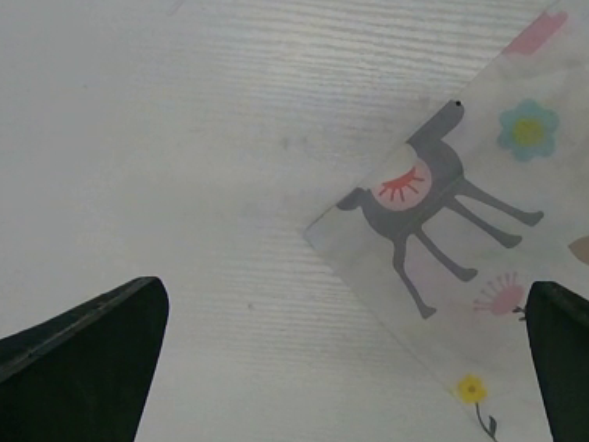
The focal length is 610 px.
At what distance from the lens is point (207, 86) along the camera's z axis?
281 millimetres

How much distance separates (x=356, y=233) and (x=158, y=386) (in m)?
0.13

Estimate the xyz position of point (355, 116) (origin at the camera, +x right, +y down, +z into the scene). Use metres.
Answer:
(0.027, -0.046, 0.269)

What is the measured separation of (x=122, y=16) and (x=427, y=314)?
0.634 feet

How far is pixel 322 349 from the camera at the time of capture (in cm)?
29.3

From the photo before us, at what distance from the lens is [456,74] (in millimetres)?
256

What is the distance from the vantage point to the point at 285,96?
0.27 metres

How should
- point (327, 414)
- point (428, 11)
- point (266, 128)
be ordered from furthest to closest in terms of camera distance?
point (327, 414)
point (266, 128)
point (428, 11)

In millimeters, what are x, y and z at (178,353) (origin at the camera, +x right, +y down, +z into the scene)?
(-56, 66, 310)

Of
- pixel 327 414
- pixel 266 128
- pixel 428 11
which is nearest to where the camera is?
pixel 428 11

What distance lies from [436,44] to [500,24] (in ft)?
0.09

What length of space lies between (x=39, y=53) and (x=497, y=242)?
0.743 ft

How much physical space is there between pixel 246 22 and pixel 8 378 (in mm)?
212

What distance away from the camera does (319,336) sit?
292 mm

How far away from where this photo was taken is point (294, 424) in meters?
0.30

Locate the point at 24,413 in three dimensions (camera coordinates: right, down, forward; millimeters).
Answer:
(-40, 28, 95)

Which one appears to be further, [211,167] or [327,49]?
[211,167]

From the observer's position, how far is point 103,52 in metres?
0.29

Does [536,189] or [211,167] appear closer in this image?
[536,189]

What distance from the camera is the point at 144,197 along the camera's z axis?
0.30m

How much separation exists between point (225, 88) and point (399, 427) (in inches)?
7.08

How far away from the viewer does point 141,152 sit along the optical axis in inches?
11.56
